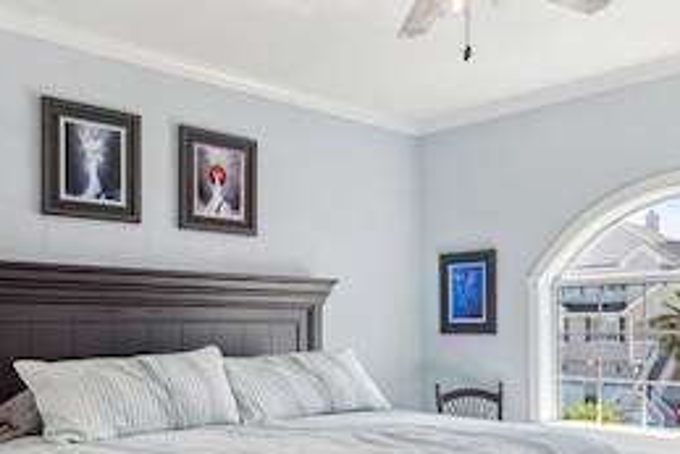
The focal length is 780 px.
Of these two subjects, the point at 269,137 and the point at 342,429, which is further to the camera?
the point at 269,137

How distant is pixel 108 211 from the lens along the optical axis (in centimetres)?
389

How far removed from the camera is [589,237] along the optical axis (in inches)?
175

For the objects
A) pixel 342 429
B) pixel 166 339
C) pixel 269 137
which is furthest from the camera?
pixel 269 137

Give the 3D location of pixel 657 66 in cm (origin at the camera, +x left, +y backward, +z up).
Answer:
(-165, -409, 81)

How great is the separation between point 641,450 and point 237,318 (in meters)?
2.27

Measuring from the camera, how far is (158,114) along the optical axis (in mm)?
4151

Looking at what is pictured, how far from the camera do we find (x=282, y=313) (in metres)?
4.40

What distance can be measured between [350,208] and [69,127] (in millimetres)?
1774

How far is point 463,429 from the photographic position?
311cm

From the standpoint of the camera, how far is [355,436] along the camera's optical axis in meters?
2.97

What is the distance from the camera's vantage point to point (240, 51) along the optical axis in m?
4.06

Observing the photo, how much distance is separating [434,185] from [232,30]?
1.97 m

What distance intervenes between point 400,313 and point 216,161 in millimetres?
1624

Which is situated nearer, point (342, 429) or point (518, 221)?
point (342, 429)

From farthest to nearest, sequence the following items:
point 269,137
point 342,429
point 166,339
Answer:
point 269,137 → point 166,339 → point 342,429

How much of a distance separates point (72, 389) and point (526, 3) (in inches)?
96.1

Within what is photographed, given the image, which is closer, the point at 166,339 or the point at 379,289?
the point at 166,339

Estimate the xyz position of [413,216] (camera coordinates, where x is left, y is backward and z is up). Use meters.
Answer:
(-0.51, -5.32, 0.05)

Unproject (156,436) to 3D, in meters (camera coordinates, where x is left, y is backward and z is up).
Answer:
(0.71, -3.04, -0.83)

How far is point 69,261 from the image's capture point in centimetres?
375

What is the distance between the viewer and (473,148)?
505 cm

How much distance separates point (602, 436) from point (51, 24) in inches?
135
